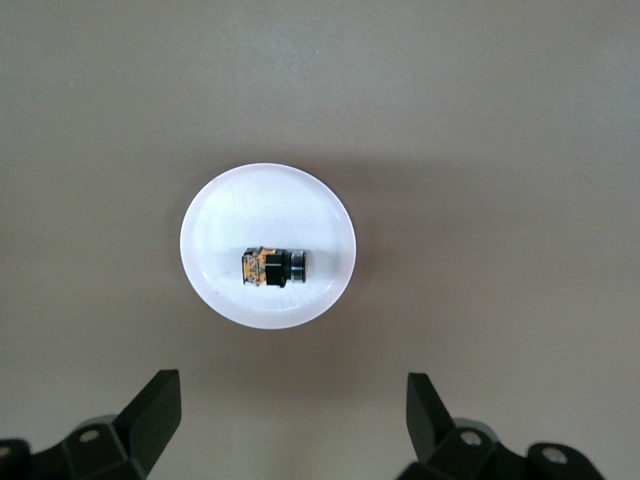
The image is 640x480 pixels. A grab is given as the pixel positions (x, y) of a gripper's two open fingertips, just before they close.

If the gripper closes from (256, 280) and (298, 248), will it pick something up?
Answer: No

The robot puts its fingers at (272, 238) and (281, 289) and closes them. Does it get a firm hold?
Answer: Yes

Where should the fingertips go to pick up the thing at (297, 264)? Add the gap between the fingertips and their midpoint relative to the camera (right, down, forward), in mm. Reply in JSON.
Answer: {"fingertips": [[275, 238], [276, 288]], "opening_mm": 58, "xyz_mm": [-51, 25, 423]}

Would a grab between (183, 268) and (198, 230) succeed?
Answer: No

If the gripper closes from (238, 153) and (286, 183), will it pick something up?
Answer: No

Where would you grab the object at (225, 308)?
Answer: [[256, 187], [258, 153]]

